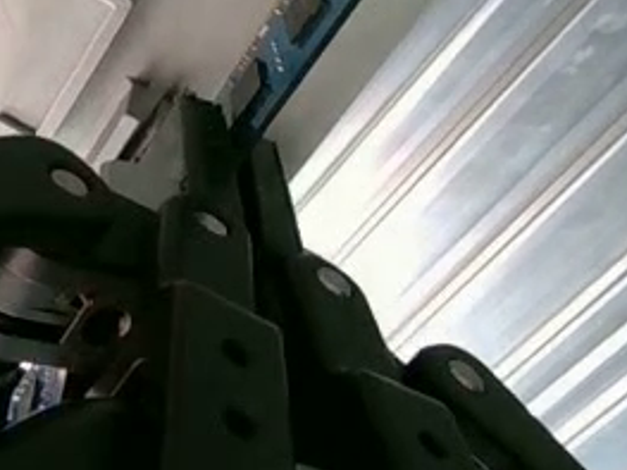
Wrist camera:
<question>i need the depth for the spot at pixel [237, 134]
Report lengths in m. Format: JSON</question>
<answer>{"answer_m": 0.161}</answer>
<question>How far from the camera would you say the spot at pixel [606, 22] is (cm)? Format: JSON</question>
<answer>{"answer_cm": 28.9}</answer>
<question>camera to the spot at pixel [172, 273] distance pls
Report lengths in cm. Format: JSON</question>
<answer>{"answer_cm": 10.9}</answer>
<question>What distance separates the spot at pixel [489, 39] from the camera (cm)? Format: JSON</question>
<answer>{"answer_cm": 28.9}</answer>
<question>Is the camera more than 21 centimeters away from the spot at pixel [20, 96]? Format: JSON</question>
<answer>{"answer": true}</answer>
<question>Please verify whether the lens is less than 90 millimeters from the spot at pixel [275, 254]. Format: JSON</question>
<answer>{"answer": false}</answer>
